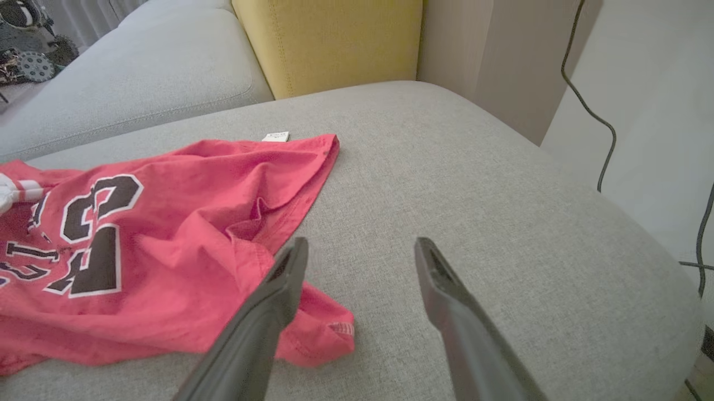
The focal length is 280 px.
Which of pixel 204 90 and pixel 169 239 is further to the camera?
pixel 204 90

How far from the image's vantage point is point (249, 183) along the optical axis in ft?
0.758

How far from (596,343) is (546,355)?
0.113ft

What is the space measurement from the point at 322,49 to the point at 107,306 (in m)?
0.504

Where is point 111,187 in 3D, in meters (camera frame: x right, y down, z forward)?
(-0.179, -0.026, 0.194)

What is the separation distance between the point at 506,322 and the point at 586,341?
0.049 m

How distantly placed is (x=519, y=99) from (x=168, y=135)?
61.2 centimetres

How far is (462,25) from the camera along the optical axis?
0.460 metres

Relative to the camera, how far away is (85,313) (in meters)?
0.155

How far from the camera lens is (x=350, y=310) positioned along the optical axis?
185 millimetres

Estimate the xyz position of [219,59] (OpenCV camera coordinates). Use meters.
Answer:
(-0.329, -0.388, 0.642)

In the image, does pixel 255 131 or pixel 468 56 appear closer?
pixel 255 131

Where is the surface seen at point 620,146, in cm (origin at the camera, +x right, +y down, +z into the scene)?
(49.9, -14.7, 50.7)

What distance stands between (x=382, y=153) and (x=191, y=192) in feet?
0.600

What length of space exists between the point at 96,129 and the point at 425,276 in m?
0.668

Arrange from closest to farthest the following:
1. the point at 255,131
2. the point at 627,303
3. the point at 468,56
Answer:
the point at 627,303, the point at 255,131, the point at 468,56

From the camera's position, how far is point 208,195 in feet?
0.735

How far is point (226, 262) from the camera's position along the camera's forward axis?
146 millimetres

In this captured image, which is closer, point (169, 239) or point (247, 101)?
point (169, 239)

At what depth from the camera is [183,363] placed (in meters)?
0.166

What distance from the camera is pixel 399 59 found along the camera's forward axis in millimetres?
559

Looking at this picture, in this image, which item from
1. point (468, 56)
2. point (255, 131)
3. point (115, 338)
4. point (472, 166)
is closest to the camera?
point (115, 338)

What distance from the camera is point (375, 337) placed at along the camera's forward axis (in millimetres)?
175
